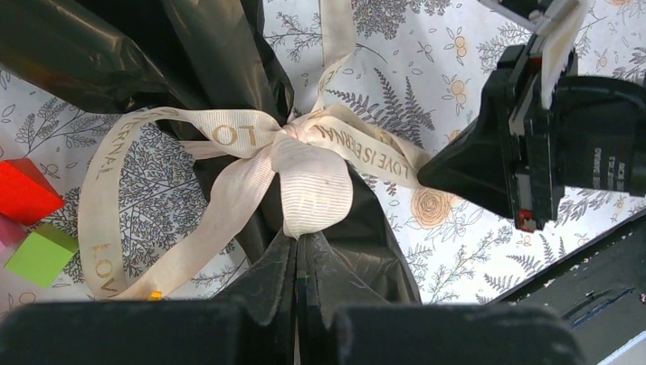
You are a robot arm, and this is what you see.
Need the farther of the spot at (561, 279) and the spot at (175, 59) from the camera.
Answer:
Looks like the spot at (561, 279).
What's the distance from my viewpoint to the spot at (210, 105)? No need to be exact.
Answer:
Estimated at 149 millimetres.
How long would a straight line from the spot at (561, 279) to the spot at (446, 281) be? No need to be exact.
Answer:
~139 millimetres
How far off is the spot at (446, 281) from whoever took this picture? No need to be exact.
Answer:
The depth is 342 millimetres.
